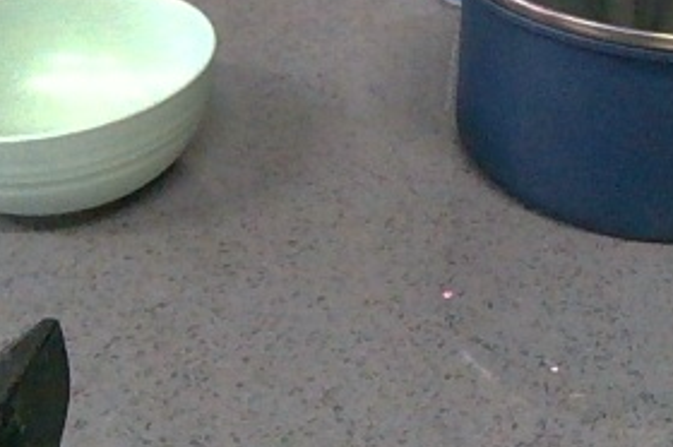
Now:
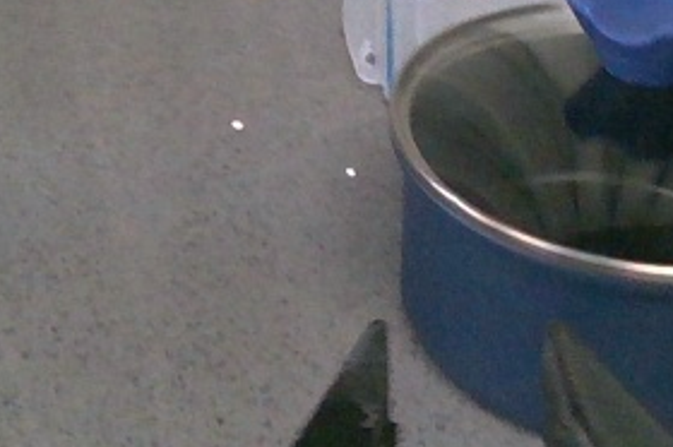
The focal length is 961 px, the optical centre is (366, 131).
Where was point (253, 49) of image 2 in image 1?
out of view
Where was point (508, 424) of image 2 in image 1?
[550, 219]
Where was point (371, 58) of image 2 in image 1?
out of view
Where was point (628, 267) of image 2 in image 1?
[656, 37]
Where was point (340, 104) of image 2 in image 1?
[399, 2]
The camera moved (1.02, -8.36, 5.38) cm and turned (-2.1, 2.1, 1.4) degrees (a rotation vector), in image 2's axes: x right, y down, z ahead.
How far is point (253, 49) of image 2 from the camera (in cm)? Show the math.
Same point in image 1: out of view, so can't triangulate
Depth ≈ 57.3 cm
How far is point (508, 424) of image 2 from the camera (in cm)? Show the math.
Same point in image 1: (550, 219)
Lens distortion: small
Corrected for the turn = (550, 219) rotated by (2.1, -2.1, -1.4) degrees = (515, 179)
Disparity in y = 179 - 424 = -245 px
Pixels from centre = 179 - 131 = 48 px
Depth = (focal length * move down - pixels from centre * move ahead) / disparity = (961 * (-8.36) - 48 * 5.38) / (-245) = (-8033.96 - 258.24) / (-245) = -8292.2 / (-245) = 33.8 cm
